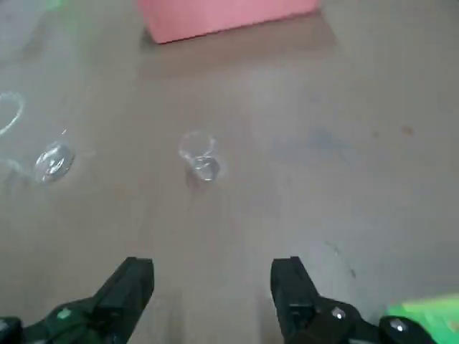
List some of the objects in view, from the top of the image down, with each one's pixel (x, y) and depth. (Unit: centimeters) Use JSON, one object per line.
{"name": "pink box", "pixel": [167, 21], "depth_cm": 48.2}
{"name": "small clear plastic cup", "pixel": [197, 148], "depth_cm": 36.2}
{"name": "small clear plastic cup", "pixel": [26, 149], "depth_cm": 43.1}

